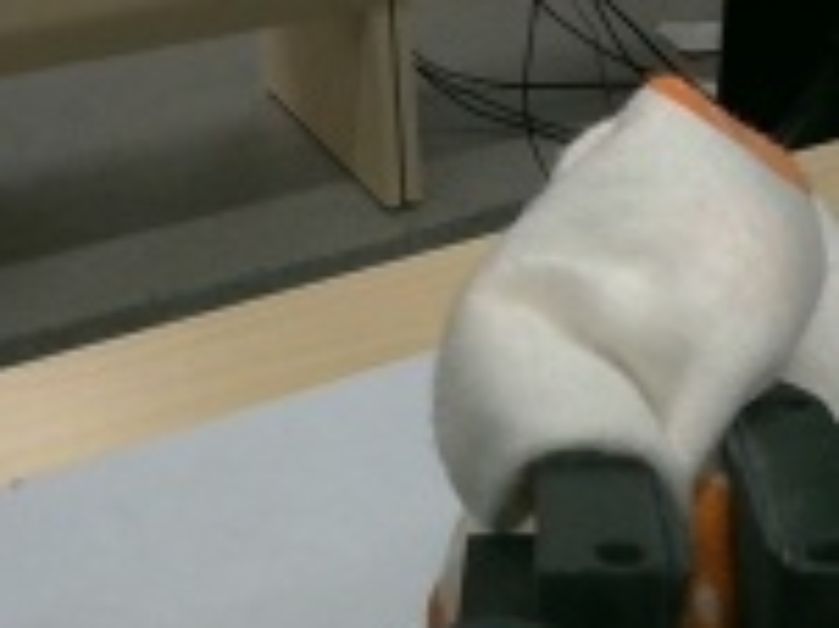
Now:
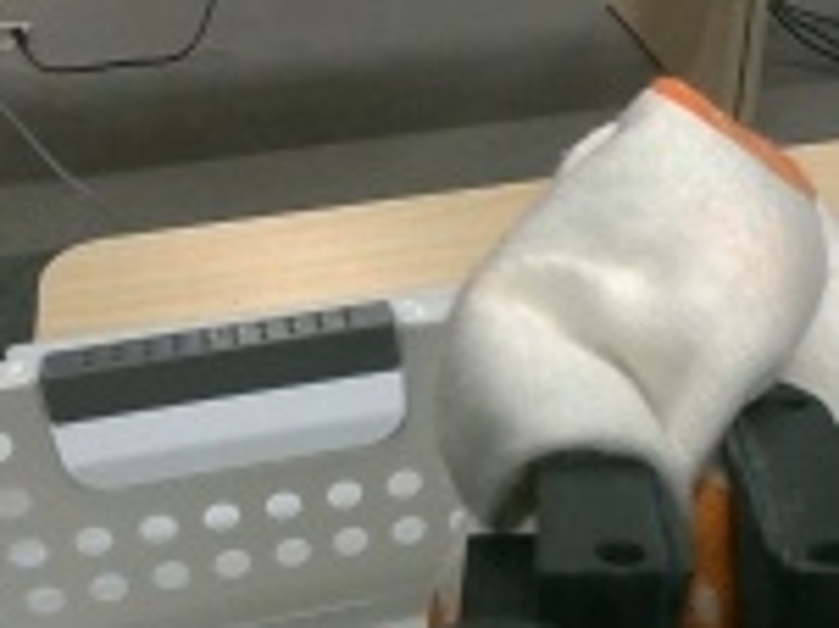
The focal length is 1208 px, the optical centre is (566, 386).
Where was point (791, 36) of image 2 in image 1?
[453, 102]
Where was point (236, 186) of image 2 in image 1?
out of view
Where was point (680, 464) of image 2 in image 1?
moved
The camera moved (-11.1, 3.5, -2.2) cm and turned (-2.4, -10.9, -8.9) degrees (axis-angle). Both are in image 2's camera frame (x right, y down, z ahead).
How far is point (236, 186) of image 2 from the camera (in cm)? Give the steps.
In image 1: out of view, so can't triangulate
Estimated depth ≈ 182.1 cm
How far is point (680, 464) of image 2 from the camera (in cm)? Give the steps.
In image 1: it moved, so can't triangulate
Estimated depth ≈ 9.6 cm
